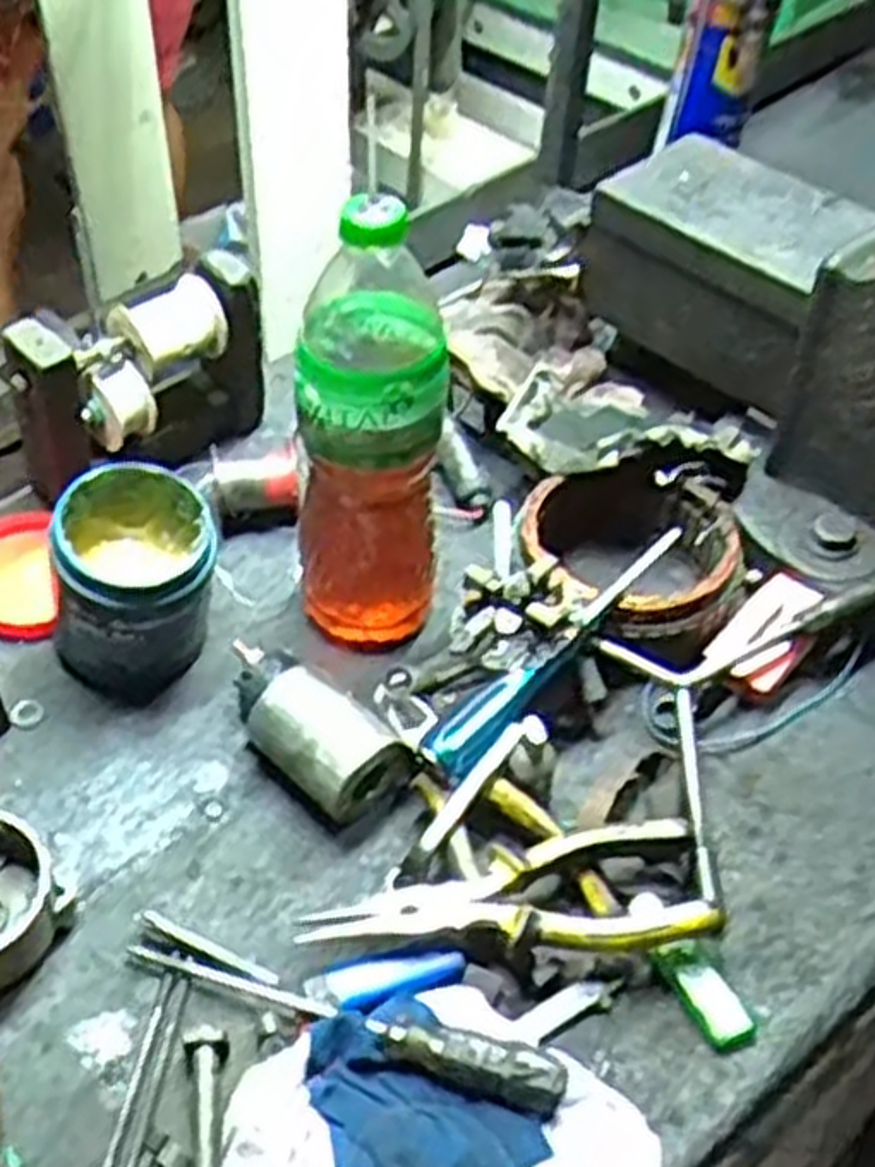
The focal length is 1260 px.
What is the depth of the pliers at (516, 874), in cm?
63.6
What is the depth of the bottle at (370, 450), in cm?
68.6
